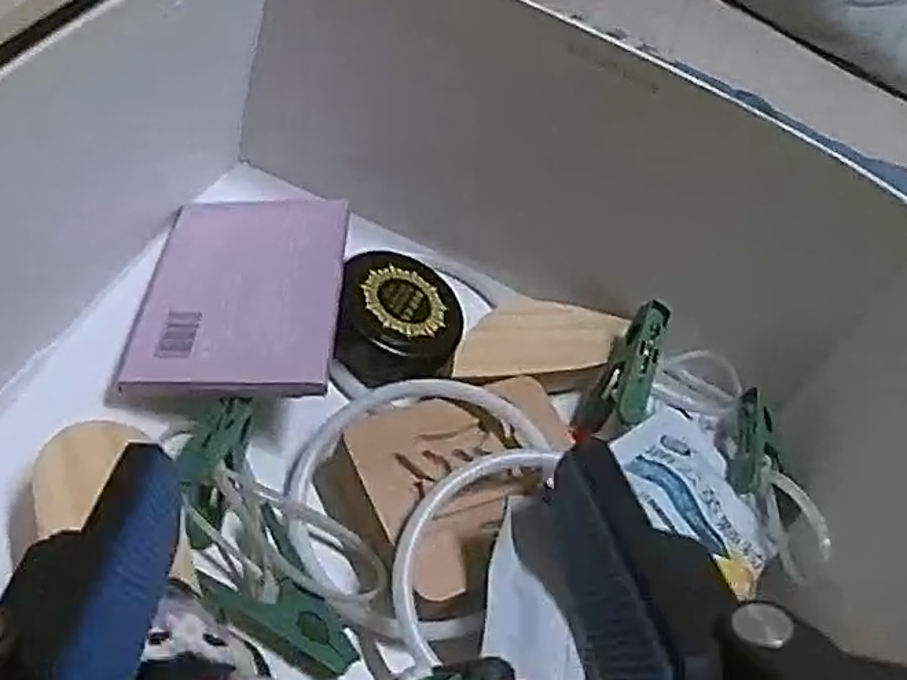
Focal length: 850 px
Q1. Can you tell me if the lilac rectangular case at (241, 302) is narrow enough for a gripper that opens to 9 centimeters? Format: JSON
A1. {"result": true}

Q2. Would the lilac rectangular case at (241, 302) have to shift to the right or to the left to be centred horizontally in the shot? Format: JSON
A2. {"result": "right"}

